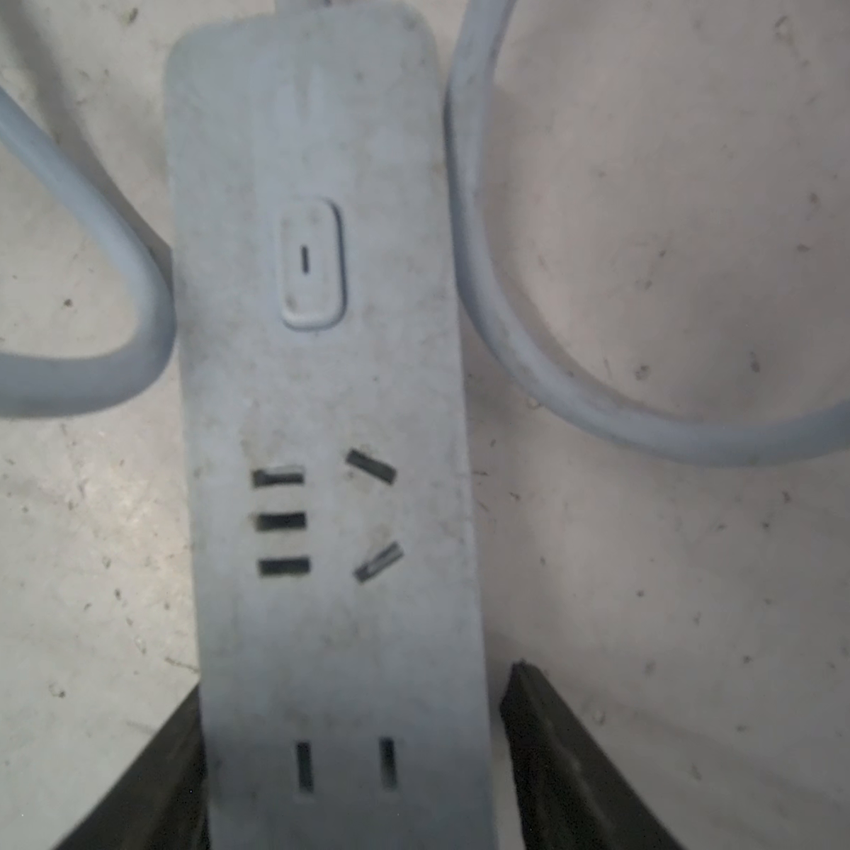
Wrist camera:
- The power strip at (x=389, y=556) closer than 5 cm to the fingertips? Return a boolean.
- true
